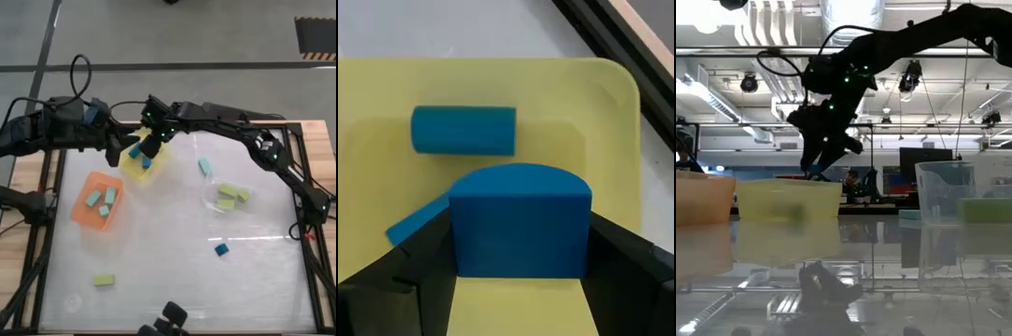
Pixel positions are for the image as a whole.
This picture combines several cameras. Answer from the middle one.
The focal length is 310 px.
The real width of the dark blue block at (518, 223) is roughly 0.039 meters.
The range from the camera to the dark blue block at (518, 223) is 0.086 meters.
